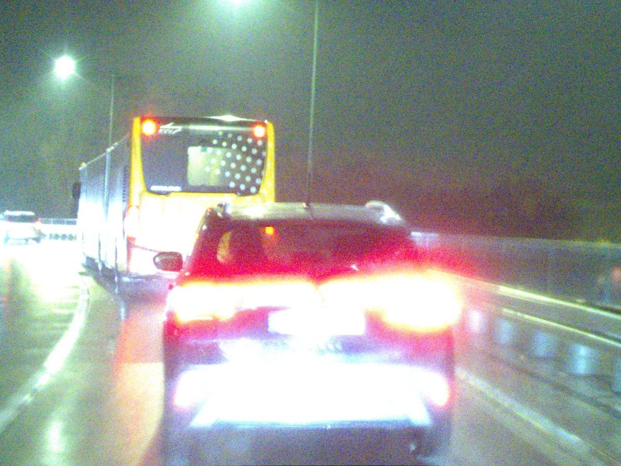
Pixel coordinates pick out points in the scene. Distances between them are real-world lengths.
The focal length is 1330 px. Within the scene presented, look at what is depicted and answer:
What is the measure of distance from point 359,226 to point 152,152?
49.8 ft

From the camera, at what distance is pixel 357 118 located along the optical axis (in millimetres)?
6818

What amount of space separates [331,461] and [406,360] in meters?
0.65

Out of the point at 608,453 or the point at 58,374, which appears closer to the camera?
the point at 608,453

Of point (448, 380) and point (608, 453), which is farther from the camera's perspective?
point (608, 453)

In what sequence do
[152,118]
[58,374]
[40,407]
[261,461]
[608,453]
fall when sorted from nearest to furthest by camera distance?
[261,461], [608,453], [40,407], [58,374], [152,118]

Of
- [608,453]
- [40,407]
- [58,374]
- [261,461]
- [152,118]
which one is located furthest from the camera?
[152,118]

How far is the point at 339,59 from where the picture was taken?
6931 millimetres

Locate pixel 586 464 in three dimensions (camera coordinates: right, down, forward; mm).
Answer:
(1699, 1412, 8170)

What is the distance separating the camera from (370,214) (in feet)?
23.6

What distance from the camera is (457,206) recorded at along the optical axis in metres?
7.09

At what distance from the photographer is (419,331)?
6.98 meters

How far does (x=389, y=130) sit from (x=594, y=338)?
160 inches

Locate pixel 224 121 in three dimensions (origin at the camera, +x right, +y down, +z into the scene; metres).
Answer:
(-1.43, -1.83, 21.98)

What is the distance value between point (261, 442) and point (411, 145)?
1744 millimetres

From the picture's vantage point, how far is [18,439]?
895cm

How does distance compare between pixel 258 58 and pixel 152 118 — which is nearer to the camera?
pixel 258 58

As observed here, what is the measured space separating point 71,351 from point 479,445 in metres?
8.22

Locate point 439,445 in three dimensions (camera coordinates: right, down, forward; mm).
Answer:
(672, 1095, 6902)

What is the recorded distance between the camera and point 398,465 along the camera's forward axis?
704cm

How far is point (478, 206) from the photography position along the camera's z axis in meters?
7.04

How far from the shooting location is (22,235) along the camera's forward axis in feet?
189

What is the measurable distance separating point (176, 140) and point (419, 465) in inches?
609
